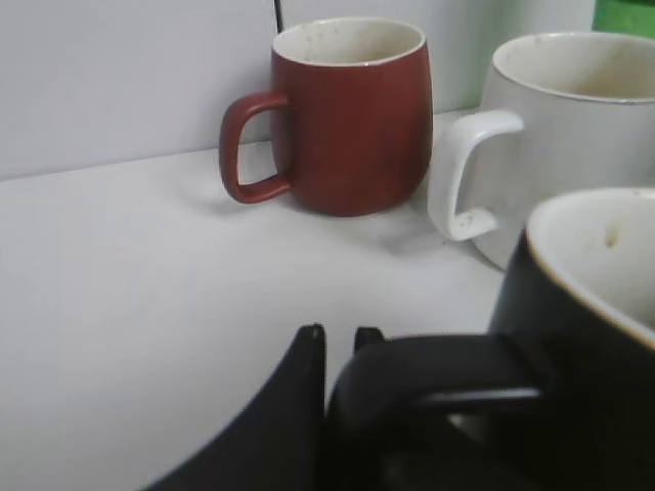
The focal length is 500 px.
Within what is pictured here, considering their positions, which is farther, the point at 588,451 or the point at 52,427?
the point at 52,427

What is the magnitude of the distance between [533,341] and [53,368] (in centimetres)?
18.5

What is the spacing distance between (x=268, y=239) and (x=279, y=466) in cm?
19.4

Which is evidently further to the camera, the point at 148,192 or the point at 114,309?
the point at 148,192

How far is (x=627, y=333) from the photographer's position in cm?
6.4

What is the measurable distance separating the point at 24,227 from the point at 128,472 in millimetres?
169

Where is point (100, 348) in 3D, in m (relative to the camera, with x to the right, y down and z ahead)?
(-0.091, 0.048, 0.204)

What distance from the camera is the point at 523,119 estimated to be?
0.19 metres

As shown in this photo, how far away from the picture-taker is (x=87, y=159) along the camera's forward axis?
327 millimetres

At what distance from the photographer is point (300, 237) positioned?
0.26 metres

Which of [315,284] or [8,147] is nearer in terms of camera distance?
[315,284]

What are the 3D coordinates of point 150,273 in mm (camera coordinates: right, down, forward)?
(-84, 21, 239)

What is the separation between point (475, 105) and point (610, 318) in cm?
33.8

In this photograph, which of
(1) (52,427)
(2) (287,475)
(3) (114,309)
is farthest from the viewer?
(3) (114,309)

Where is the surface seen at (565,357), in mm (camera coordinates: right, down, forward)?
(34, 18, 73)

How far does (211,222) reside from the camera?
27.0 centimetres

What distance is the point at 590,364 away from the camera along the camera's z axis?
6.9 cm

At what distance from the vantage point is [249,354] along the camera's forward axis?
19.8 centimetres

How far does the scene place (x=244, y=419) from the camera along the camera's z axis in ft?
0.26

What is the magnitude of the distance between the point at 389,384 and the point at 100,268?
20.8 cm

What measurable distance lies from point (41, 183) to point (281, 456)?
301mm

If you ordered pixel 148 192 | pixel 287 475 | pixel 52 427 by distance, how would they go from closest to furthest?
pixel 287 475
pixel 52 427
pixel 148 192

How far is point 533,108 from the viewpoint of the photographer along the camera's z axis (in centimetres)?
18.9
